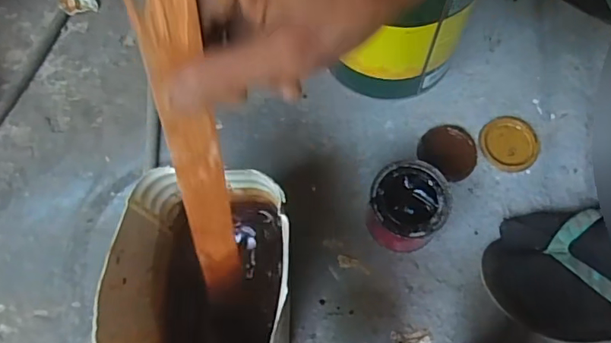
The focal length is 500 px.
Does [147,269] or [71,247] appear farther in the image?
[71,247]

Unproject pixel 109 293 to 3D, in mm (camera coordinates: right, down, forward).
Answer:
(-130, 81, 347)

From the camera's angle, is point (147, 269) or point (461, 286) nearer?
point (147, 269)

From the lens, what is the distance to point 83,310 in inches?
19.94

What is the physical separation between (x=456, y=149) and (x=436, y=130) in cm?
3.0

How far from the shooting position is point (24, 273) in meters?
0.521

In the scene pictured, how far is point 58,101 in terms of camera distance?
584mm

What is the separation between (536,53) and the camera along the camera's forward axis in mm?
574

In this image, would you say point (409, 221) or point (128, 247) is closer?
point (128, 247)

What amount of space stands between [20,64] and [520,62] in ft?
1.933

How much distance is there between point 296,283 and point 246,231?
0.075 meters

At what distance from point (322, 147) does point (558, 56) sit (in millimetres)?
302

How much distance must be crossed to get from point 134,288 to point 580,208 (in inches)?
17.18

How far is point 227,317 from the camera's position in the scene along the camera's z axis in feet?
1.494

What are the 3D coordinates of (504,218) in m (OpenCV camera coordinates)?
(0.208, 0.048, 0.514)

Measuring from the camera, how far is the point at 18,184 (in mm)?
548

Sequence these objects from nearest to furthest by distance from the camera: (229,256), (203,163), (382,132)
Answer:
(203,163), (229,256), (382,132)

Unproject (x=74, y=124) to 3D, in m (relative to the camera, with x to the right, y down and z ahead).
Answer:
(-0.259, -0.054, 0.575)

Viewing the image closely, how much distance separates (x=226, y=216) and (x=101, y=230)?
263 millimetres

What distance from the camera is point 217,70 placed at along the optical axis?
22.1 centimetres

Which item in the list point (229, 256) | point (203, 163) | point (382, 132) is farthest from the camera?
point (382, 132)

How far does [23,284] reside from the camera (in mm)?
518

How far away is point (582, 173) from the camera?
524mm
